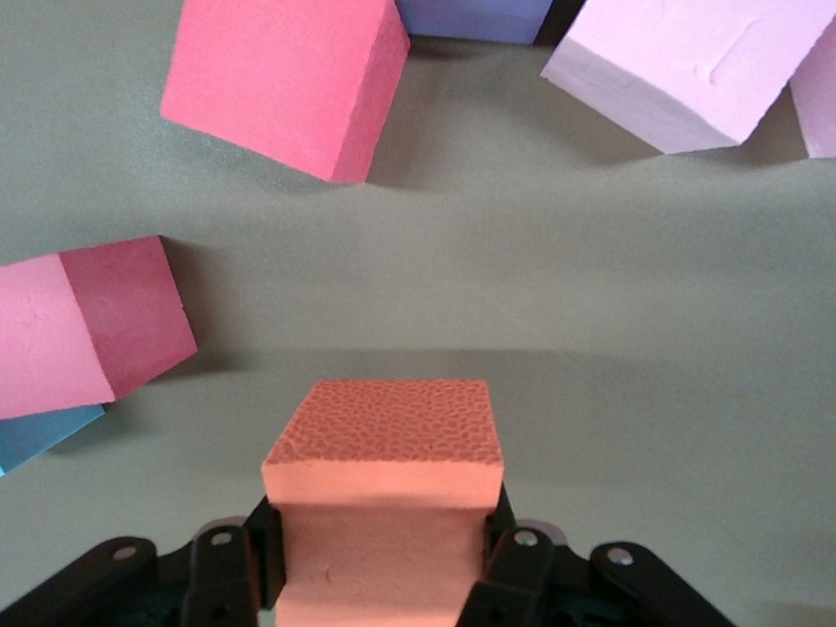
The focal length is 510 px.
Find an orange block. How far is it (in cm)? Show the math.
Pixel: (382, 473)
Edge pixels: (272, 503), (495, 503)
Apparent size = 495 - 272 = 223 px
Physical size ≈ 5.8 cm
Distance from the camera = focal length * physical size / apparent size = 510 * 5.8 / 223 = 13.3 cm
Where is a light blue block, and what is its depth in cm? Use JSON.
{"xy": [28, 436], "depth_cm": 22.4}
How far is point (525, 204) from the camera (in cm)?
22.0
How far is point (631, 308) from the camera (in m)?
0.23
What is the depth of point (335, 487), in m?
0.13
